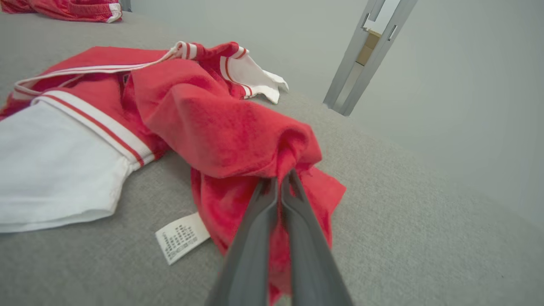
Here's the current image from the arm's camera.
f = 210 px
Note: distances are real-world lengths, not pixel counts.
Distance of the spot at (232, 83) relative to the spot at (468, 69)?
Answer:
54.4 cm.
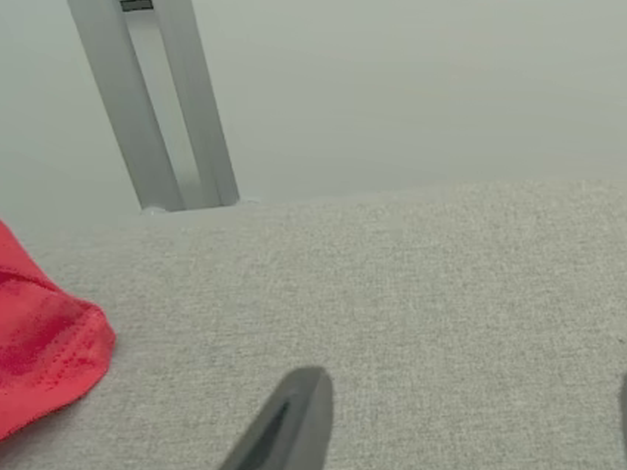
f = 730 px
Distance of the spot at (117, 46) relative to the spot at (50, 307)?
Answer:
45.2 cm.
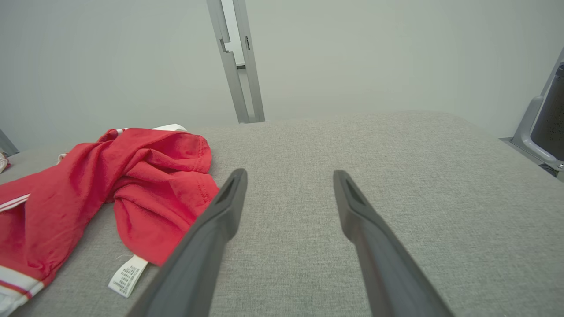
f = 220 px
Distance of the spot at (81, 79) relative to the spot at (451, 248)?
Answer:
101.3 cm.
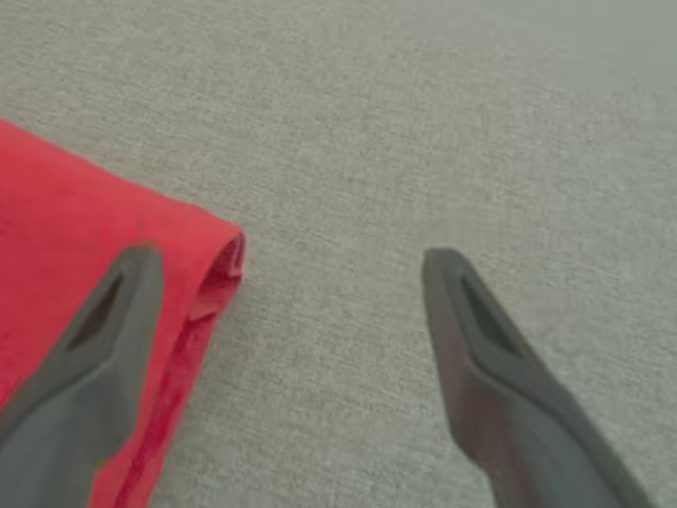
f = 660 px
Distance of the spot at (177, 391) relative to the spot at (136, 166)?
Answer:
9.0 cm.
